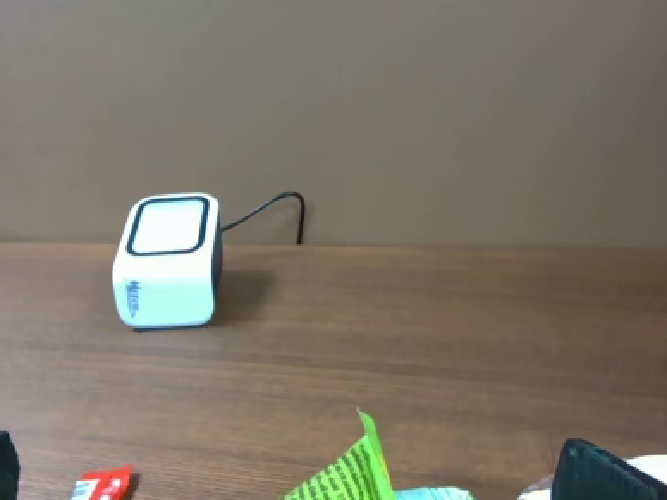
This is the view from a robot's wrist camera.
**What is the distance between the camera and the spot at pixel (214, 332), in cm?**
48.4cm

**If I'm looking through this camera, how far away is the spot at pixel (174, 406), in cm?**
39.5cm

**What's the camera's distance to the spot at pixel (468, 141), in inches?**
22.9in

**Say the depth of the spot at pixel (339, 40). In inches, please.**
21.7in

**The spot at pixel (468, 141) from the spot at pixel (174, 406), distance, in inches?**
15.1in

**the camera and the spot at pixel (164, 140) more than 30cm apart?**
Yes

